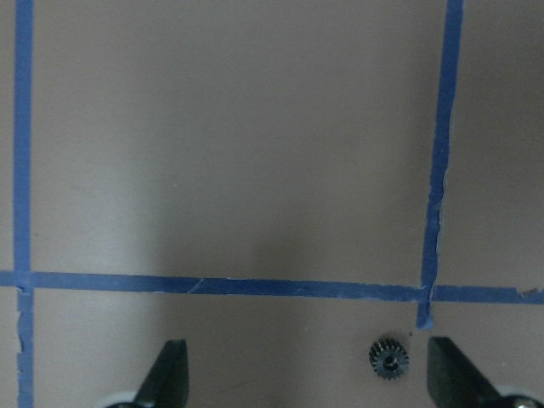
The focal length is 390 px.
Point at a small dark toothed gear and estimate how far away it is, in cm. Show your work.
Pixel: (388, 354)
Edges: (379, 340), (398, 377)
Apparent size = sqrt((398 - 379)^2 + (377 - 340)^2) = 42 px
Real size: about 2.5 cm
Distance = focal length * real size / apparent size = 390 * 2.5 / 42 = 23.2 cm
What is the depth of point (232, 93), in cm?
22.9
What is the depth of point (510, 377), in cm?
24.6
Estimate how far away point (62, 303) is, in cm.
23.9
